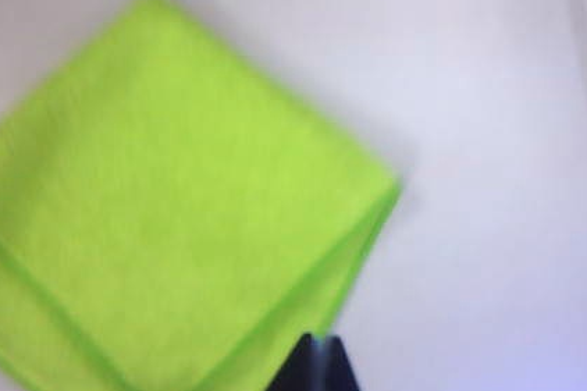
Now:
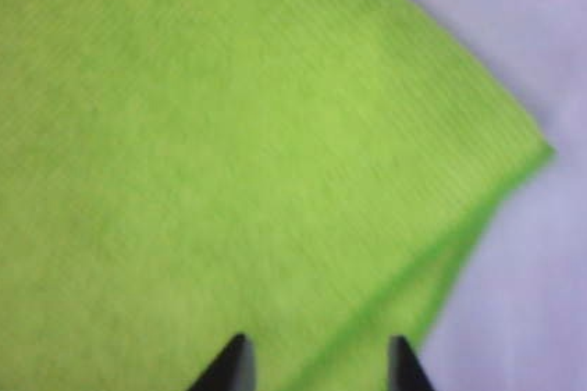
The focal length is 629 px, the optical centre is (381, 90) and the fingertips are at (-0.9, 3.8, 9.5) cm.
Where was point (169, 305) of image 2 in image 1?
[192, 278]
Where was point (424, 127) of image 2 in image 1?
[333, 175]
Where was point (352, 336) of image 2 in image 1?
[298, 299]
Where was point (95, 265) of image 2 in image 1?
[154, 254]
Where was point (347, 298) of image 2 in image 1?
[293, 269]
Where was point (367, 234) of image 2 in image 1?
[304, 234]
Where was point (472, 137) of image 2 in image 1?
[358, 178]
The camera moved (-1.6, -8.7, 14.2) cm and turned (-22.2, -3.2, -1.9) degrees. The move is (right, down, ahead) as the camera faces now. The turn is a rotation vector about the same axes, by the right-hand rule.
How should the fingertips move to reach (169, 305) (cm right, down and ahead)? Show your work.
In image 1: (192, 278)
Lens distortion: small
Corrected for the turn = (192, 278) rotated by (22.2, 3.2, 1.9) degrees = (234, 22)
Shift in y = 22 - 305 = -283 px
Pixels from centre = 22 - 90 = -68 px
Depth = (focal length * move down - pixels from centre * move ahead) / shift = (629 * (-8.7) - (-68) * 14.2) / (-283) = (-5472.3 - (-965.6)) / (-283) = -4506.7 / (-283) = 15.9 cm
Right of the camera = (x - centre x) * depth / focal length = (169 - 381) * 15.9 / 629 = -5.4 cm
Down from the camera = (y - centre y) * depth / focal length = (305 - 90) * 15.9 / 629 = 5.4 cm
From the fingertips = (right, down, depth) - fingertips = (-5.4, 5.4, 15.9) - (-0.9, 3.8, 9.5) = (-4.5, 1.6, 6.4) cm
Would the fingertips close on that exact spot? no
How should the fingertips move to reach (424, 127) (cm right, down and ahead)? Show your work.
In image 1: (333, 175)
Lens distortion: small
Corrected for the turn = (333, 175) rotated by (22.2, 3.2, 1.9) degrees = (369, -74)
Shift in y = -74 - 127 = -201 px
Pixels from centre = -74 - 90 = -164 px
Depth = (focal length * move down - pixels from centre * move ahead) / shift = (629 * (-8.7) - (-164) * 14.2) / (-201) = (-5472.3 - (-2328.8)) / (-201) = -3143.5 / (-201) = 15.6 cm
Right of the camera = (x - centre x) * depth / focal length = (424 - 381) * 15.6 / 629 = 1.1 cm
Down from the camera = (y - centre y) * depth / focal length = (127 - 90) * 15.6 / 629 = 0.9 cm
From the fingertips = (right, down, depth) - fingertips = (1.1, 0.9, 15.6) - (-0.9, 3.8, 9.5) = (2.0, -2.9, 6.1) cm
Would the fingertips close on that exact spot? no
